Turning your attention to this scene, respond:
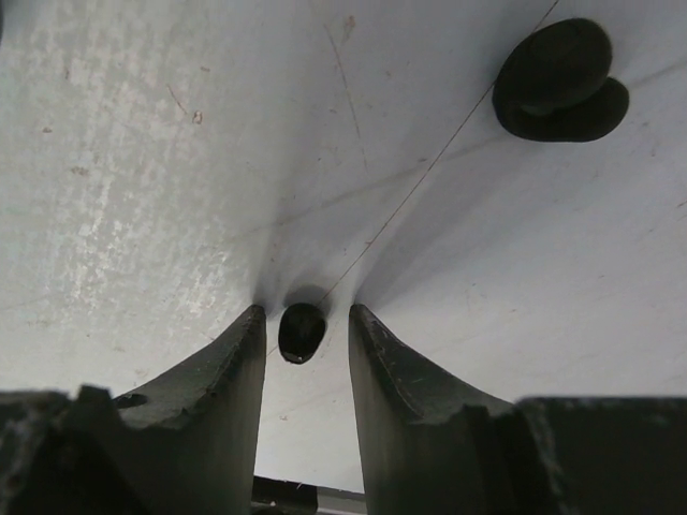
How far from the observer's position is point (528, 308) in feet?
0.512

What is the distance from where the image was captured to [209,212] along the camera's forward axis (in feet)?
0.383

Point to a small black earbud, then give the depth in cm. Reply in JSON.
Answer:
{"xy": [303, 330], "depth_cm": 14.3}

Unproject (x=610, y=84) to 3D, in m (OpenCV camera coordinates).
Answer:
(0.052, -0.034, 0.093)

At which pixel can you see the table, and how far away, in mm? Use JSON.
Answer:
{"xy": [118, 214], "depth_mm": 115}

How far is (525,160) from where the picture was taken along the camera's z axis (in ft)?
0.371

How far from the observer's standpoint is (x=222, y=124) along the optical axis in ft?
0.326

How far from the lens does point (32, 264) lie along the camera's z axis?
0.409 feet

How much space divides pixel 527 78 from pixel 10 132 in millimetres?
108

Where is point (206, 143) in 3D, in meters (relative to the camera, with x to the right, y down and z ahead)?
(-0.031, -0.026, 0.102)

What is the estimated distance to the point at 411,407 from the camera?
7.1 cm

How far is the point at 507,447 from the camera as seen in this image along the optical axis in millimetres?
43

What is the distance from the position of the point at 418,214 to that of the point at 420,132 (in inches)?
0.96

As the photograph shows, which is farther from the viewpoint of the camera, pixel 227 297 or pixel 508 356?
pixel 508 356

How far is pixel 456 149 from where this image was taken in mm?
109

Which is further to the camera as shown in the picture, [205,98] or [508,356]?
[508,356]

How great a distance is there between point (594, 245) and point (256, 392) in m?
0.106

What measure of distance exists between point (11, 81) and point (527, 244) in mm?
131

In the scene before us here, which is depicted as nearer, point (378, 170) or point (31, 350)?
point (378, 170)
